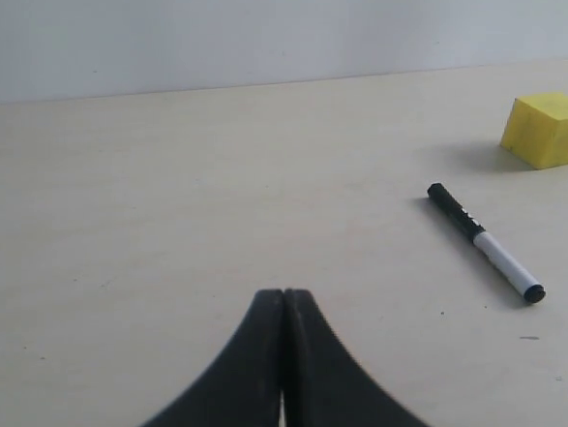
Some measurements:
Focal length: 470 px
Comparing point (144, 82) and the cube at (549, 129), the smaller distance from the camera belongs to the cube at (549, 129).
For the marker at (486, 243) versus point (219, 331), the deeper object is the marker at (486, 243).
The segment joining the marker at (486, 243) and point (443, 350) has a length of 117mm.
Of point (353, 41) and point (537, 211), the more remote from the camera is point (353, 41).
